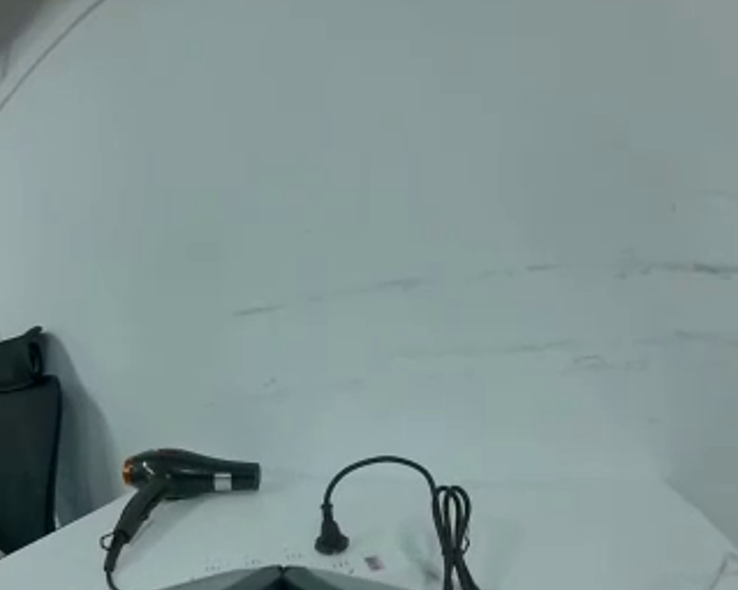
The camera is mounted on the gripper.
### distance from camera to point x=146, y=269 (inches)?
Approximately 26.5in.

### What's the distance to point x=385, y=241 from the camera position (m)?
Approximately 0.558m.

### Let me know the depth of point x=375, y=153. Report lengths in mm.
Approximately 576mm.

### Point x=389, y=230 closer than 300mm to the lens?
No.

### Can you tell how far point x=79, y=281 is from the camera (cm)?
Approximately 73.8cm.

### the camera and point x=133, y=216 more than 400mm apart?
Yes.

